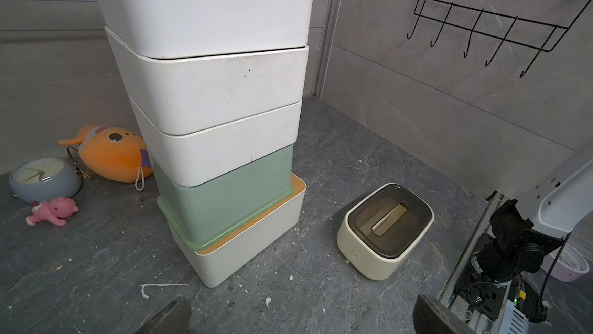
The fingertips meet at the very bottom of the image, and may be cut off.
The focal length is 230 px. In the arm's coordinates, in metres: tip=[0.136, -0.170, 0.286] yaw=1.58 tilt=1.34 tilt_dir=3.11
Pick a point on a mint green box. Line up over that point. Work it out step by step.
Mint green box: pixel (205, 210)
Spot straight below the gripper: below the picture
Offset right in the picture: about -0.103 m
Offset up in the picture: about 0.155 m
Picture right, in the arm's axes = (cos(yaw), sin(yaw)) = (cos(1.58), sin(1.58)) = (-0.009, 1.000)
Picture up, in the arm's axes = (-sin(yaw), cos(yaw)) = (-1.000, -0.009)
Move = offset right * picture right + offset up * picture up = -0.103 * (-0.009, 1.000) + 0.155 * (-1.000, -0.009) = (-0.154, -0.104) m
Goal = tip + move = (0.136, -0.170) + (-0.154, -0.104) = (-0.018, -0.274) m
Distance to move = sqrt((-0.154)^2 + (-0.104)^2) = 0.186 m
Lined up before moving (within 0.02 m)? 0.186 >= 0.02, so no
